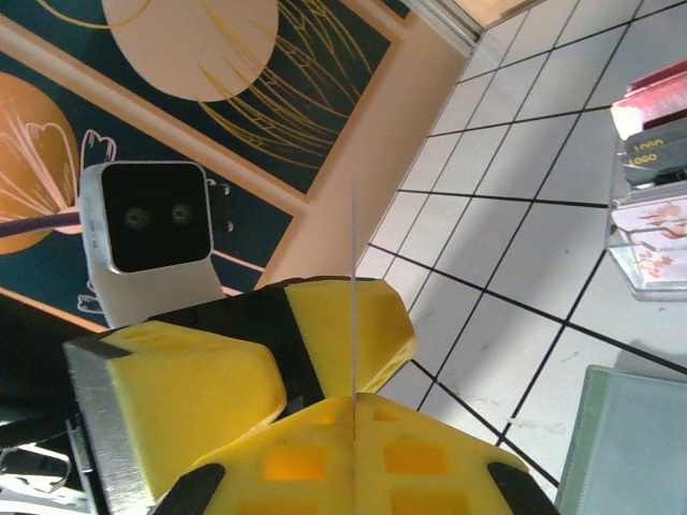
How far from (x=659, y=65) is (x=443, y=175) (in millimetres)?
268

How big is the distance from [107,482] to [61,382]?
108 mm

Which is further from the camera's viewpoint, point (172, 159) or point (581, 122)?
point (172, 159)

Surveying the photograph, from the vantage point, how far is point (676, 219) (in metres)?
0.239

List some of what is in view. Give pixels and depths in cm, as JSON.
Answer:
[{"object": "dark card", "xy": [657, 150], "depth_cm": 25.3}]

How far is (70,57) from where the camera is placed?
1.965 feet

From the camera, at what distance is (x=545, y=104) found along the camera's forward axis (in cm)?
46.7

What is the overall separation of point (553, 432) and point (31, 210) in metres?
0.702

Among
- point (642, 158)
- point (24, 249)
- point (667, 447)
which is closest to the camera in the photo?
point (667, 447)

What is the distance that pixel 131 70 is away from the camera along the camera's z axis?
2.053ft

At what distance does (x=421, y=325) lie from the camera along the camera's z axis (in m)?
0.474

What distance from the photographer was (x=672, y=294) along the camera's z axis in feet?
0.875

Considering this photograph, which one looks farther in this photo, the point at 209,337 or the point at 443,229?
the point at 443,229

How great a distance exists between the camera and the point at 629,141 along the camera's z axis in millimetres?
264

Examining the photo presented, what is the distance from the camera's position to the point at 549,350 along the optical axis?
324 mm

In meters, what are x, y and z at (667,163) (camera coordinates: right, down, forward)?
(0.194, -0.059, 0.251)

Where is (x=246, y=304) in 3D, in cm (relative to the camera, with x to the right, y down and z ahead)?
(-4.2, 1.8, 18.2)

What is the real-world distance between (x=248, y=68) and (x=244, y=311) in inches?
23.88
